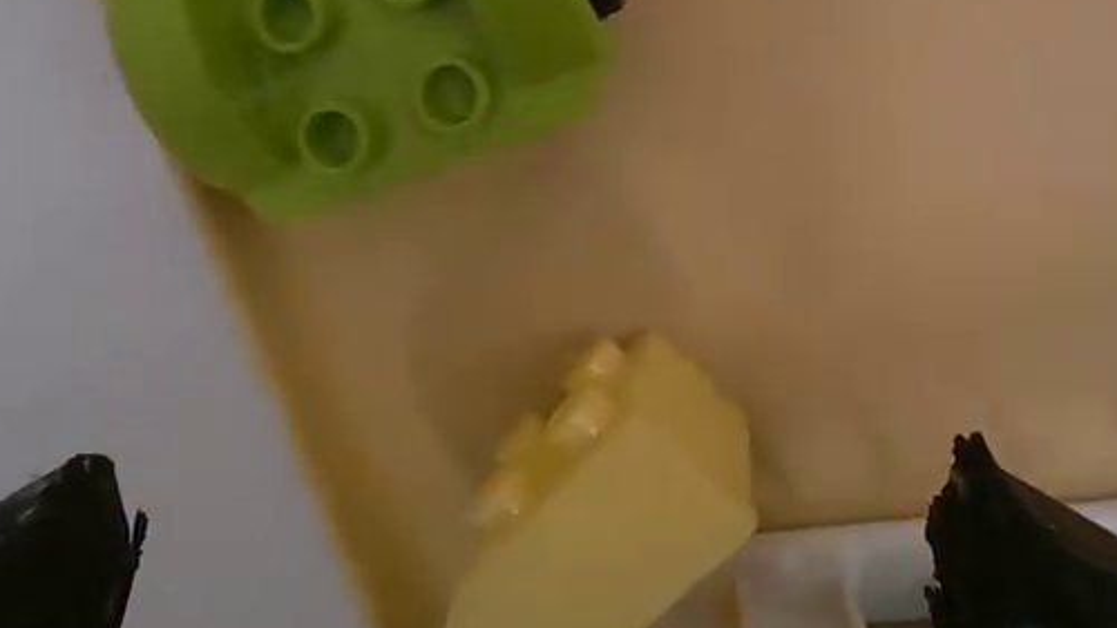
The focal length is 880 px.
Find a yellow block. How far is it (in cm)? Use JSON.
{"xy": [624, 544], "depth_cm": 11.5}
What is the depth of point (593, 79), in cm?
11.3
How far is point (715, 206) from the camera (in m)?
0.127
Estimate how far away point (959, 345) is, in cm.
12.4
